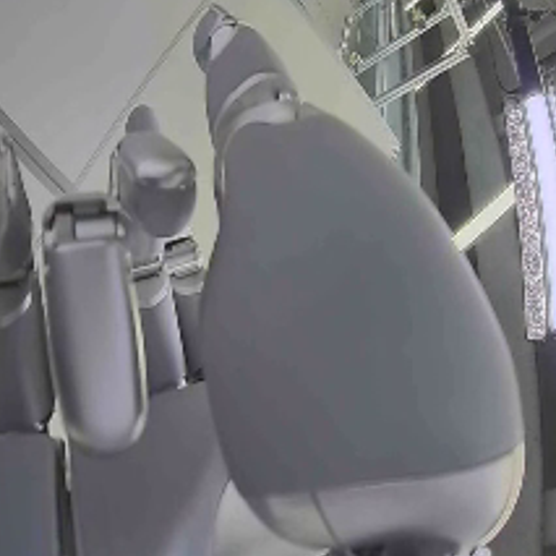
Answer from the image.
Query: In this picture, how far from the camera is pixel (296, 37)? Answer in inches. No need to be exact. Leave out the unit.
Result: 49
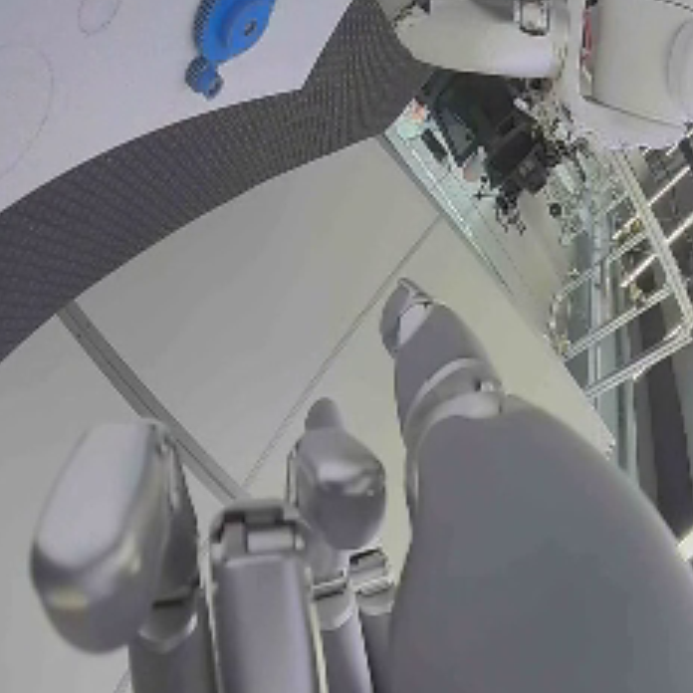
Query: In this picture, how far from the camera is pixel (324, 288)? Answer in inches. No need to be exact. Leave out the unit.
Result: 46
